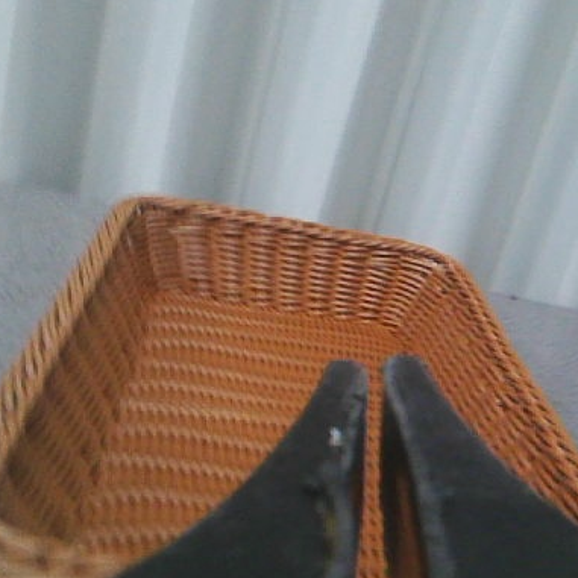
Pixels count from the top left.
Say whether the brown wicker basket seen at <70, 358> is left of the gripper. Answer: Yes
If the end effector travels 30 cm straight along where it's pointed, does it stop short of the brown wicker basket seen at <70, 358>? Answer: No
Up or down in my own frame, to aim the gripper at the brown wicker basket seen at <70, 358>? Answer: Down
